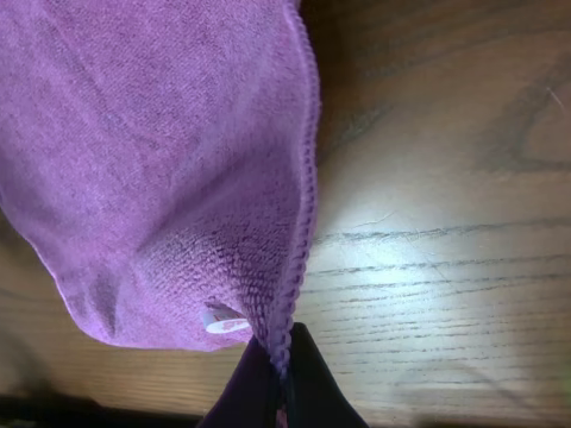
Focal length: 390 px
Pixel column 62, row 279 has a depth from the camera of 0.29 metres.
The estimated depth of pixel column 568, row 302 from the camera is 0.18 metres.
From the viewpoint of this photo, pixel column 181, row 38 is 0.19 metres away.
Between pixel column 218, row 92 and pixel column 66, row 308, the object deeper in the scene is pixel column 66, row 308.
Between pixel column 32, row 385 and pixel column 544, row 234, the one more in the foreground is pixel column 544, row 234.
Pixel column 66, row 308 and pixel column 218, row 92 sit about 0.25 metres from each other.
